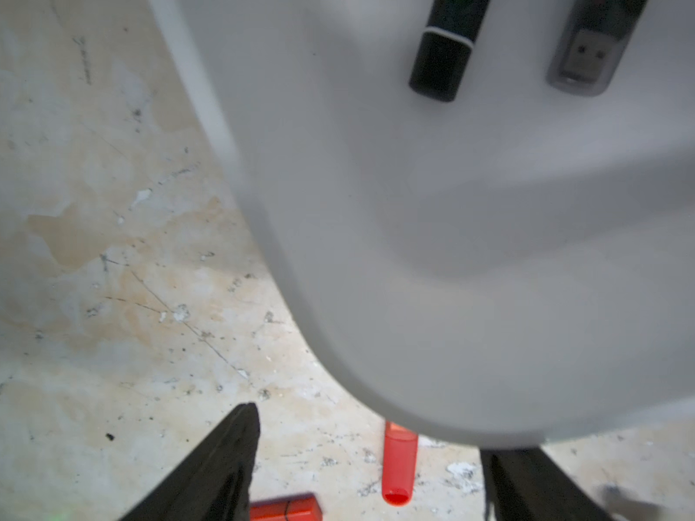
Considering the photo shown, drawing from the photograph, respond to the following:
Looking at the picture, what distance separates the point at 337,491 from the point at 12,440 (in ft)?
0.672

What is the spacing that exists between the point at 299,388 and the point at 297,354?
0.019 meters

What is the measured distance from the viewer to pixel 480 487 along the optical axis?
161 mm

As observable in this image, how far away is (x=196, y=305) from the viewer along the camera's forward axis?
0.484 ft

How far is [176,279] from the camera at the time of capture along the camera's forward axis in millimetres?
144

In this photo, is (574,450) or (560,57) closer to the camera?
(560,57)

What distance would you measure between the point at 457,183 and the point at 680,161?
3.14 inches

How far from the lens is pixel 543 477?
0.211ft

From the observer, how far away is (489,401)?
77mm

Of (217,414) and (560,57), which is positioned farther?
(217,414)

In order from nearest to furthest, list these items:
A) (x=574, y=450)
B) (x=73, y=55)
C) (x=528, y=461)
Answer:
1. (x=528, y=461)
2. (x=73, y=55)
3. (x=574, y=450)

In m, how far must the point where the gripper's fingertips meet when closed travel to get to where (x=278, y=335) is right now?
0.065

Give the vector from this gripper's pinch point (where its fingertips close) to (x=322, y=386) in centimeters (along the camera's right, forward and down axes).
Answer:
(-1.5, 5.7, 1.2)

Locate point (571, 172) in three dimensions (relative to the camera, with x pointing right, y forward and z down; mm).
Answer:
(86, 110, -32)

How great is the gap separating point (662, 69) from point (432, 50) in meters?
0.080

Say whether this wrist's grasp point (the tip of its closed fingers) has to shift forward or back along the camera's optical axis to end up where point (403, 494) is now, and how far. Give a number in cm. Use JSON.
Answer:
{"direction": "forward", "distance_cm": 6.4}

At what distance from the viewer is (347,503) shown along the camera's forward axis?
175 millimetres

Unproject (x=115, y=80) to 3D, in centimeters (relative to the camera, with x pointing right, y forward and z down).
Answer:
(-9.6, 12.1, -6.9)

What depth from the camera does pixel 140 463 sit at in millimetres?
183

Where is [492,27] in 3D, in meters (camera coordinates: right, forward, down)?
(0.051, 0.100, -0.076)

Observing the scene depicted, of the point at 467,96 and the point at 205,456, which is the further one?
the point at 467,96

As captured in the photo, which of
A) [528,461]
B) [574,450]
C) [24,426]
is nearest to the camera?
[528,461]

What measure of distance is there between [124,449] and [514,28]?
27.7 centimetres

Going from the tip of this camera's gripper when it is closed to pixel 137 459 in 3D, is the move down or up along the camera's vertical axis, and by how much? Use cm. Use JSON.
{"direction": "down", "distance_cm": 6.4}

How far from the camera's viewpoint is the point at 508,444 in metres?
0.070

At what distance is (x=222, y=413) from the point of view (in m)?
0.165

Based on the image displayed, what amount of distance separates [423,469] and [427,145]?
0.157 m
